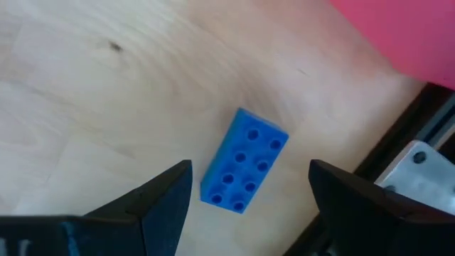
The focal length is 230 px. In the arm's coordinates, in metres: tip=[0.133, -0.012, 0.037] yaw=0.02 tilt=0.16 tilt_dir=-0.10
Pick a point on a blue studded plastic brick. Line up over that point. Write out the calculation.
Blue studded plastic brick: at (254, 139)
Going straight down, the gripper lands at: (236, 137)
Gap right in the picture ≈ 0.012 m
Gap up in the picture ≈ -0.002 m
Picture right, in the arm's axes = (cos(yaw), sin(yaw)) = (cos(0.02), sin(0.02)) = (1.000, 0.020)
Picture up, in the arm's axes = (-sin(yaw), cos(yaw)) = (-0.020, 1.000)
Move = gap right × picture right + gap up × picture up = 0.012 × (1.000, 0.020) + (-0.002) × (-0.020, 1.000) = (0.012, -0.002) m
Target = tip + move = (0.133, -0.012) + (0.012, -0.002) = (0.145, -0.014) m
Length of the move = √(0.012² + (-0.002)²) = 0.012 m
Already lined up (within 0.02 m)? 0.012 < 0.02, so yes
